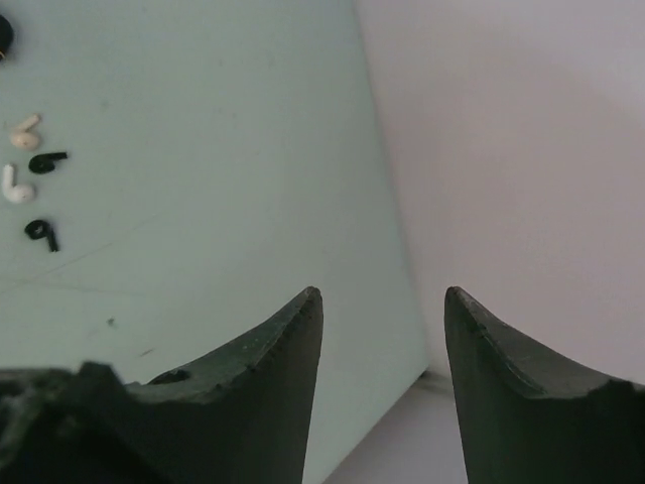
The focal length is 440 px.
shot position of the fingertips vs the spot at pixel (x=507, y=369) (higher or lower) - higher
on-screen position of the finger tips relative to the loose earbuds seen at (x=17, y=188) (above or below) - below
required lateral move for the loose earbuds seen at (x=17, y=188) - left
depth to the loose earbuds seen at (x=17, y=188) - 34.5 cm
